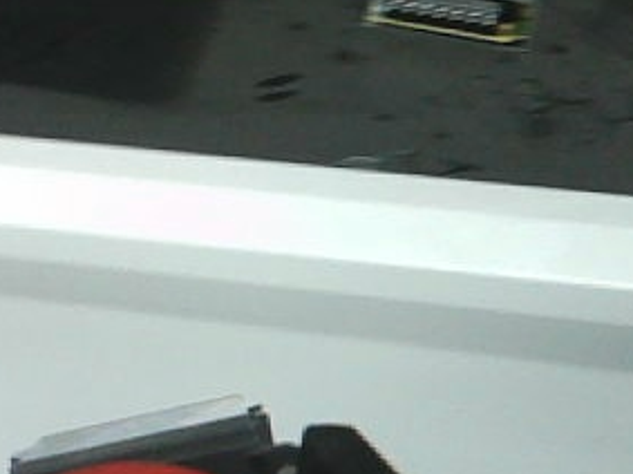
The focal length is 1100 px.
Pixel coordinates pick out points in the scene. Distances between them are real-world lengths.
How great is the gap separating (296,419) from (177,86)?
20.3cm

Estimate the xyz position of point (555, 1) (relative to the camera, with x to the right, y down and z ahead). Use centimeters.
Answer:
(15.5, -15.6, 76.6)

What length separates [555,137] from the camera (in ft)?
1.956

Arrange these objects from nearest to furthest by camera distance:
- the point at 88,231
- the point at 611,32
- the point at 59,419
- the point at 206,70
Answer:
1. the point at 88,231
2. the point at 59,419
3. the point at 206,70
4. the point at 611,32

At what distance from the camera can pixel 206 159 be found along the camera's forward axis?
496 mm

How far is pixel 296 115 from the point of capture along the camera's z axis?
58.9cm

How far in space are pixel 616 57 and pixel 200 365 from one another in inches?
13.56

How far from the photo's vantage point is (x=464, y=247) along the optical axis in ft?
1.530

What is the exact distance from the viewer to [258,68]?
63.3 cm

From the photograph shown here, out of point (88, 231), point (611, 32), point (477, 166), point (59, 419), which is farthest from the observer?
point (611, 32)

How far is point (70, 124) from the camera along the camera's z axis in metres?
0.559

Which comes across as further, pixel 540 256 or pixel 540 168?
pixel 540 168

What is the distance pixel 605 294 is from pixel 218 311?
0.508 ft

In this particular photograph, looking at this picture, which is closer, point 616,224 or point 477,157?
point 616,224

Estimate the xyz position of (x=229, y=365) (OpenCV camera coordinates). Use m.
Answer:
(-0.038, 0.058, 0.494)

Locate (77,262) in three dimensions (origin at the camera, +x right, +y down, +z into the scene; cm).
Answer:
(-10.1, 1.1, 46.1)

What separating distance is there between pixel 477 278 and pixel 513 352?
4.3cm

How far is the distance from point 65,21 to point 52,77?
0.265 ft

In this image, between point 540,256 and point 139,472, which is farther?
point 540,256

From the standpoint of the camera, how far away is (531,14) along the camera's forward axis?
0.681 m

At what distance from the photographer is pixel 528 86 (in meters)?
0.648

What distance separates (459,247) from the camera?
1.529 ft
